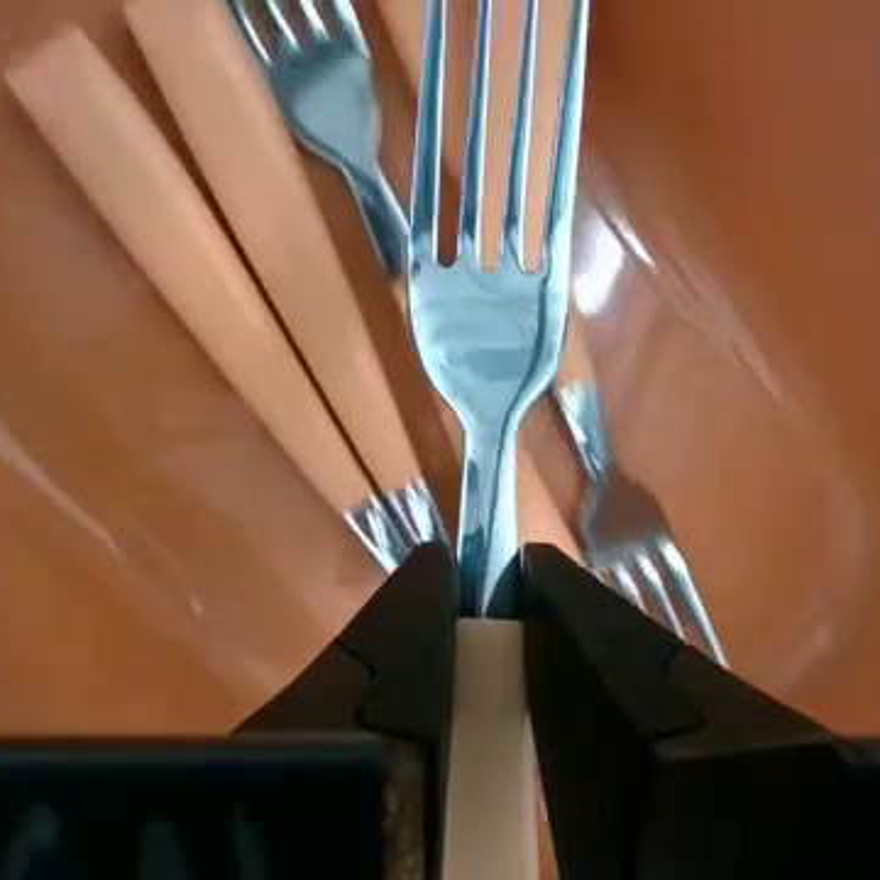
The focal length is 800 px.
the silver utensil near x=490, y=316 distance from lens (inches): 4.4
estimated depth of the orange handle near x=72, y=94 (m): 0.154
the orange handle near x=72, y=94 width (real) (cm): 1.8
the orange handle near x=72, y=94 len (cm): 11.3
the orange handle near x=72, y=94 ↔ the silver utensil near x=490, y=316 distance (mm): 101
